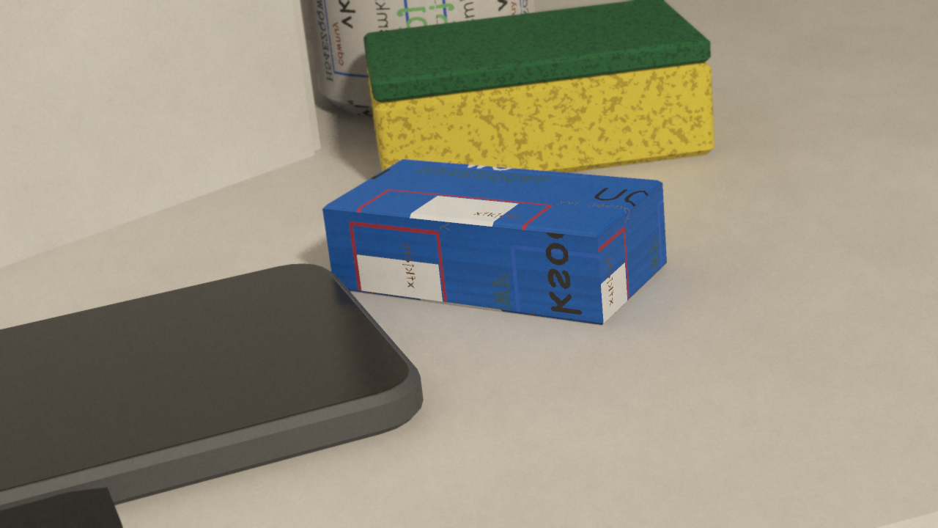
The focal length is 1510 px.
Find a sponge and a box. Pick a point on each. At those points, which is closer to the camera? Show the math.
Sponge: pixel (544, 89), depth ≈ 39.5 cm
Box: pixel (499, 238), depth ≈ 31.7 cm
Comparison: 31.7 < 39.5
Closer to the camera: box
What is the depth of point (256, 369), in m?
0.290
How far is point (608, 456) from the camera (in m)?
0.262
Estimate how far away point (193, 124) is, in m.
0.412
